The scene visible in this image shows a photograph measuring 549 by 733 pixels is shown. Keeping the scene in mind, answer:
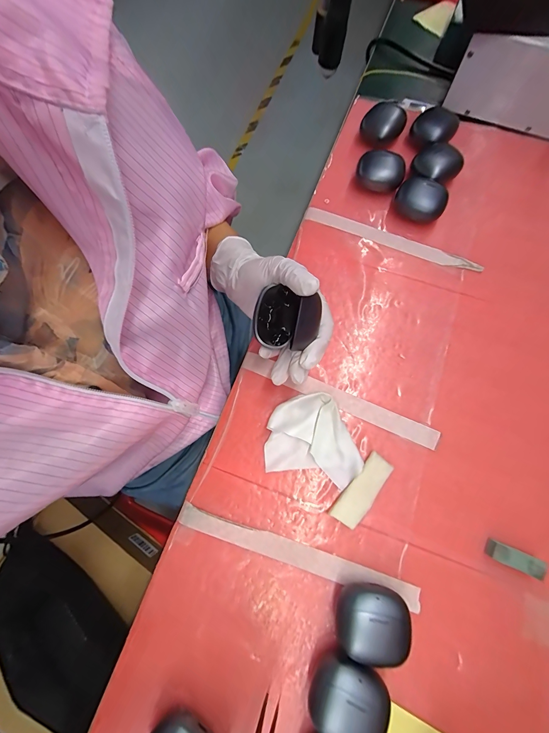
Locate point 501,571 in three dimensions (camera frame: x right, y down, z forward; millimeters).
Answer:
(195, 176, 257)

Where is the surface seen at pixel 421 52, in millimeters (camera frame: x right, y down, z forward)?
(227, -483, 458)

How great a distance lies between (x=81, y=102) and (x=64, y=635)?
555 mm

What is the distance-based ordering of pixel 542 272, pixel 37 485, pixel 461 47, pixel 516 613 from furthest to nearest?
pixel 461 47 → pixel 542 272 → pixel 516 613 → pixel 37 485

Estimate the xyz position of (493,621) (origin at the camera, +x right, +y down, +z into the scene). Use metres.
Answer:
(0.182, 0.212, 0.247)

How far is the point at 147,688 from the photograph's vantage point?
0.804 ft

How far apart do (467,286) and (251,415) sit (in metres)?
0.282

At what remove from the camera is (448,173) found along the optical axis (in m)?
0.378

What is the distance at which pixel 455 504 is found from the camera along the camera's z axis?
0.275 m

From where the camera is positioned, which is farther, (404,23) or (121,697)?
(404,23)

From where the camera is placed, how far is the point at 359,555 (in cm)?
26.4

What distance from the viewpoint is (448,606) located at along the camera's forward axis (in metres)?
0.251

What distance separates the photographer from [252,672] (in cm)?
24.3

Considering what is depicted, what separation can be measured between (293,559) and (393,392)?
184 mm

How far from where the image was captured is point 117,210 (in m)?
0.158

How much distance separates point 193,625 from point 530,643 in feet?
0.912

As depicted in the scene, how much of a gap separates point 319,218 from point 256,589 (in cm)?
40.7

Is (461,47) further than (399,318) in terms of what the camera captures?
Yes

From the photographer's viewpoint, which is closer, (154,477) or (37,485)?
(37,485)

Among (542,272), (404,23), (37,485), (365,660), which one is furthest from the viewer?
(404,23)

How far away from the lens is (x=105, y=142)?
13.7 cm

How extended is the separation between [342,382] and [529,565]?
0.213 meters

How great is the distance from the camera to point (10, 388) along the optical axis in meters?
0.181
